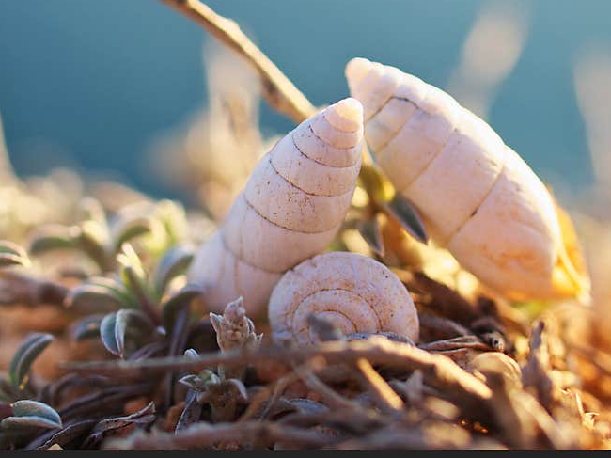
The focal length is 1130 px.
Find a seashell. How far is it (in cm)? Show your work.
Pixel: (467, 184)
Edge pixels: (351, 60), (571, 295)
Apparent size = sqrt((571 - 351)^2 + (295 - 60)^2) = 322 px
True size: about 2.1 cm
Distance = focal length * true size / apparent size = 1130 * 2.1 / 322 = 7.4 cm
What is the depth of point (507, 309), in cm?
8.1
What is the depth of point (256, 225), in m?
0.07
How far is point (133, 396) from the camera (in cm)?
7.6
